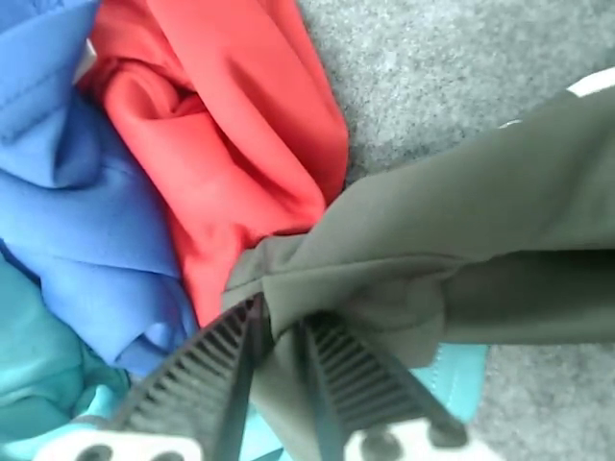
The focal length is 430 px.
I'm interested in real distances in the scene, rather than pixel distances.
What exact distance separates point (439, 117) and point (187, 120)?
96 mm

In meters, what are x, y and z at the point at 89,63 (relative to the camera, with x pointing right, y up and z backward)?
(-0.056, 0.044, -0.114)

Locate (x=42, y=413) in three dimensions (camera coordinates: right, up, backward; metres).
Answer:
(-0.095, -0.065, -0.156)

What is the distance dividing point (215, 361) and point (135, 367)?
0.141ft

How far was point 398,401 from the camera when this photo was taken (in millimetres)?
86

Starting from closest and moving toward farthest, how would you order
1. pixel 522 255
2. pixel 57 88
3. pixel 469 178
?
pixel 57 88, pixel 469 178, pixel 522 255

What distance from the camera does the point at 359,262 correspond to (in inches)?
4.78

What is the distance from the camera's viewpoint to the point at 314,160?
147mm

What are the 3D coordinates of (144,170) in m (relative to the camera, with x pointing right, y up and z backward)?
(-0.045, 0.017, -0.120)

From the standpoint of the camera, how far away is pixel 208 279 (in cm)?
13.4

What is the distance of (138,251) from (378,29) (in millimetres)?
122

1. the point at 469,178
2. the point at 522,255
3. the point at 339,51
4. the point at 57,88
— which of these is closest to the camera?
the point at 57,88

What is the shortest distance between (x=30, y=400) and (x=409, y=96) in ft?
0.584

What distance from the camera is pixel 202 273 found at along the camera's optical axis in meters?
0.133

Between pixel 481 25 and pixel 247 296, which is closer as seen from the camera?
pixel 247 296

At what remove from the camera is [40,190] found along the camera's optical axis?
0.104 meters

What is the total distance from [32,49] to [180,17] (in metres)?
0.040

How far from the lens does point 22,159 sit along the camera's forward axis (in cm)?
9.9

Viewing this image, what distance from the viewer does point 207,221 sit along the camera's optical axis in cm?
12.3

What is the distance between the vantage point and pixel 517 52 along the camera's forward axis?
159 mm

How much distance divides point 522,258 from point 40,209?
14.5 centimetres

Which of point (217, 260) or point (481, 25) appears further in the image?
point (481, 25)

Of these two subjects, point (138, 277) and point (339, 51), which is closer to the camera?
point (138, 277)
